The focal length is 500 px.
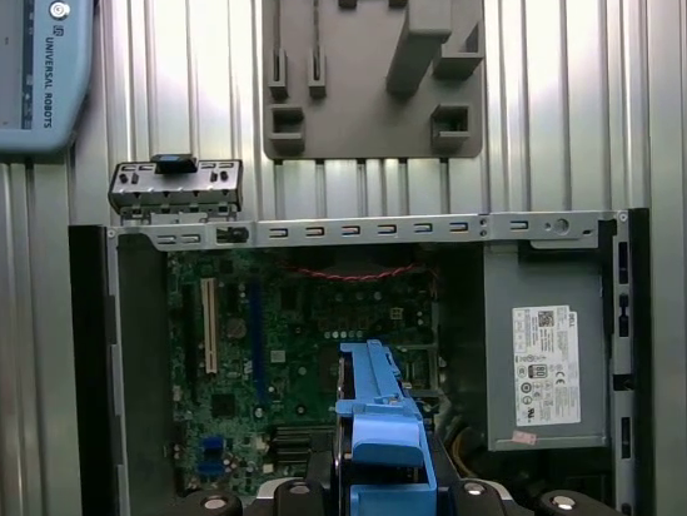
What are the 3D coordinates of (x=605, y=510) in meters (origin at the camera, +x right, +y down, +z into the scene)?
(0.054, 0.052, 0.101)

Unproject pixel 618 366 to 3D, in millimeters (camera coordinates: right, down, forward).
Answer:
(176, 69, 311)

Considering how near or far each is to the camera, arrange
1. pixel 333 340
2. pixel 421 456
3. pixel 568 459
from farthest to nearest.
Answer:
1. pixel 333 340
2. pixel 568 459
3. pixel 421 456

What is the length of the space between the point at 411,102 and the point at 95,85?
30.2 cm

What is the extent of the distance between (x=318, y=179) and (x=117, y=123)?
20.1cm

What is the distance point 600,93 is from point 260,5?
340 mm

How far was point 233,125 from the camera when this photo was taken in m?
0.48

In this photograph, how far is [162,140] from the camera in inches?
18.72

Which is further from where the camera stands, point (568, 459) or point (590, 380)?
point (568, 459)

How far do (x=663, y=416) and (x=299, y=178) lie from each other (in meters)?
0.43

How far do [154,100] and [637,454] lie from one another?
1.606 ft

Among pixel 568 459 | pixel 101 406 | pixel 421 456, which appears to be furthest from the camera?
pixel 568 459

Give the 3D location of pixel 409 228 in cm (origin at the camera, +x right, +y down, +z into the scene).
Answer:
(4.0, -1.8, 30.3)

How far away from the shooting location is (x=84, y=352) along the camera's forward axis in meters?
0.30

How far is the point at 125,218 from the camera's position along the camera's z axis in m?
0.35

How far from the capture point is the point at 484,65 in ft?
1.57

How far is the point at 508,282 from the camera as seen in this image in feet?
1.05

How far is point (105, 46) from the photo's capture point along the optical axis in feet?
1.55

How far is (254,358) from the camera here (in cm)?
45.6

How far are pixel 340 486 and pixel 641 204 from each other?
475mm

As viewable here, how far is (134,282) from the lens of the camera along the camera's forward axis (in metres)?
0.35

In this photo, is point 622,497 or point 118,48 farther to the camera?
point 118,48

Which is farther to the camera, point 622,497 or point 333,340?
point 333,340
